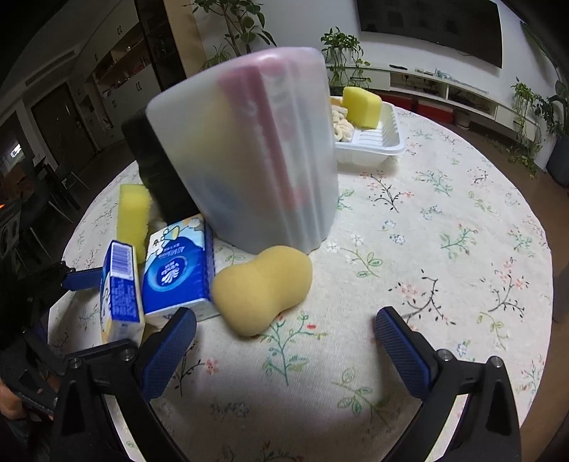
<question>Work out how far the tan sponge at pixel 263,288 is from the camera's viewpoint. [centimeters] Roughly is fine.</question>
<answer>The depth of the tan sponge at pixel 263,288 is 10 cm.</answer>
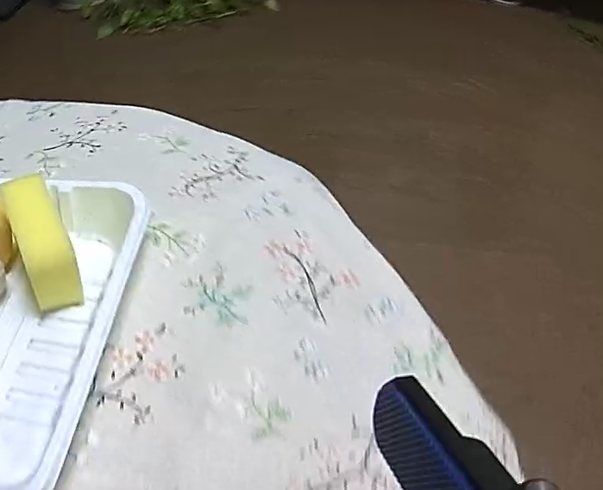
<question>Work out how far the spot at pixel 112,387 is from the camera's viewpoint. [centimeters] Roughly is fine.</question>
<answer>The depth of the spot at pixel 112,387 is 23 cm.</answer>
